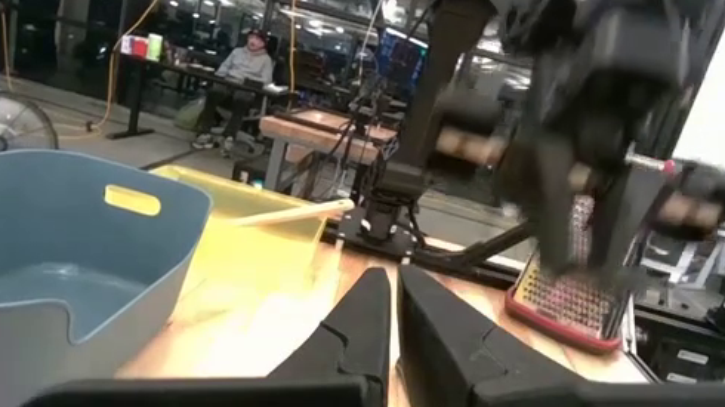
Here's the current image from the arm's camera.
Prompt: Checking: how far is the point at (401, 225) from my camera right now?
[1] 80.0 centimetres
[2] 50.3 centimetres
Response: [1] 80.0 centimetres

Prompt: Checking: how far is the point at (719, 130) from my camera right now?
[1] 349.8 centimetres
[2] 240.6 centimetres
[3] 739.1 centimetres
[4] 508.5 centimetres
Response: [1] 349.8 centimetres

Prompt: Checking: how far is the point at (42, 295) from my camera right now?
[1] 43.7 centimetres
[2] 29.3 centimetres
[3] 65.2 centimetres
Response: [1] 43.7 centimetres

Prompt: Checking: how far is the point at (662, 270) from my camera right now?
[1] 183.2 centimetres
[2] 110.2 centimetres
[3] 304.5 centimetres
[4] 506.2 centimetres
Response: [3] 304.5 centimetres

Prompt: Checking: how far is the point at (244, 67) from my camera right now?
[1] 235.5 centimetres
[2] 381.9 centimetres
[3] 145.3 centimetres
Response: [2] 381.9 centimetres

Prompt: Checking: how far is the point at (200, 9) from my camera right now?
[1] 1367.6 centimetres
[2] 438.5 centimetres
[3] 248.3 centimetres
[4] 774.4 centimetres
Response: [2] 438.5 centimetres

